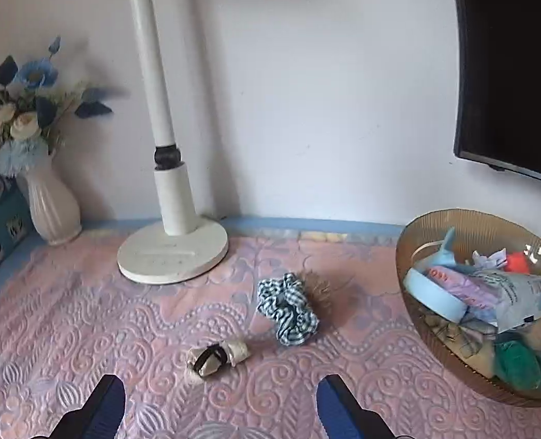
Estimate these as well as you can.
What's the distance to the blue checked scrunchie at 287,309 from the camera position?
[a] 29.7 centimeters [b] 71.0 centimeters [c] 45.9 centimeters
[a] 29.7 centimeters
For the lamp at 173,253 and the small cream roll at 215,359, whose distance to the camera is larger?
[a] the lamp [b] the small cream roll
[a] the lamp
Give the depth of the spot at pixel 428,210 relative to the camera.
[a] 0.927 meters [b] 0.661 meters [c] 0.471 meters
[c] 0.471 meters
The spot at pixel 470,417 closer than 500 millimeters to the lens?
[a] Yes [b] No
[a] Yes
